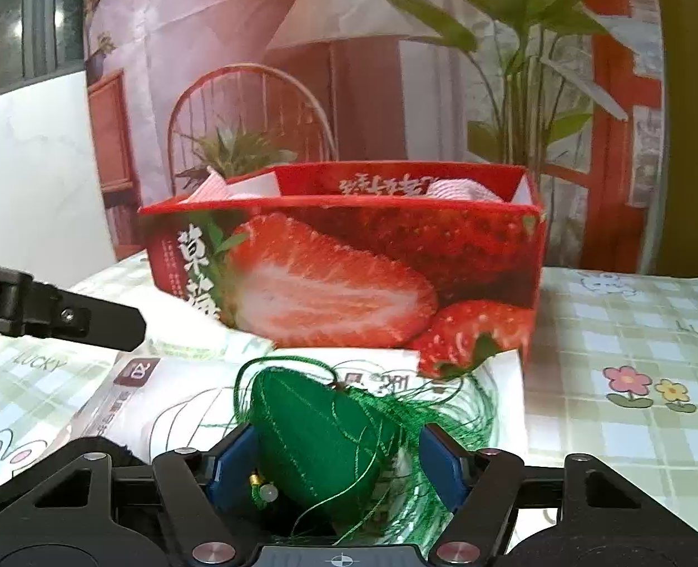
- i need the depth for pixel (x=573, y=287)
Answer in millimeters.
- About 439 millimetres.
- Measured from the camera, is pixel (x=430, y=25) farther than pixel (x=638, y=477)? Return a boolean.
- True
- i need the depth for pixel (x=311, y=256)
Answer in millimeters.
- About 275 millimetres.
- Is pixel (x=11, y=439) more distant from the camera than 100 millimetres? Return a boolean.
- True
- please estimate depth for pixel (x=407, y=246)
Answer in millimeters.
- About 248 millimetres.
